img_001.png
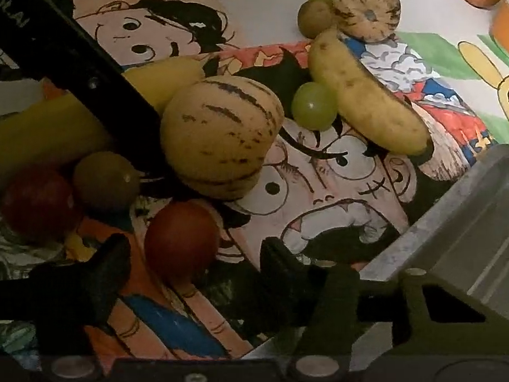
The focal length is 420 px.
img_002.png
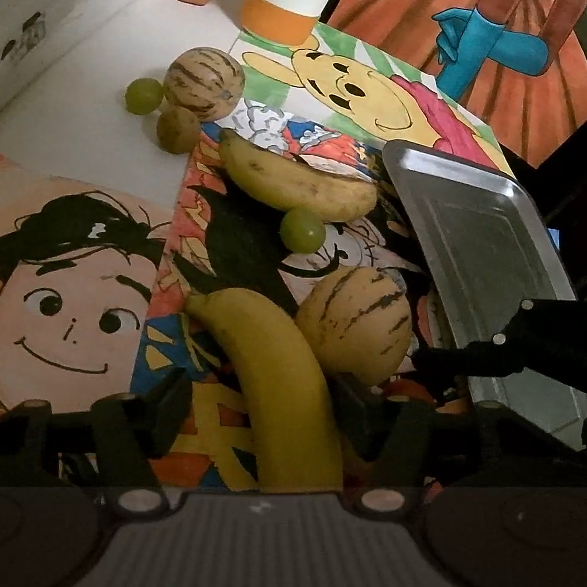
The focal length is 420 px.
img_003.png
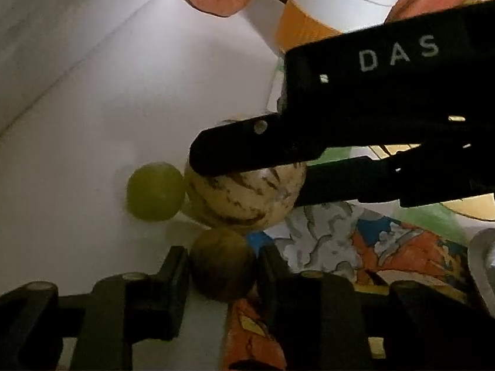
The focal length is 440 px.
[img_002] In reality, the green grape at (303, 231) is 26 mm wide.
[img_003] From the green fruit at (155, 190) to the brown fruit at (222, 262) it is 43 mm.
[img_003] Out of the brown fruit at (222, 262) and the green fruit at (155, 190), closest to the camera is the brown fruit.
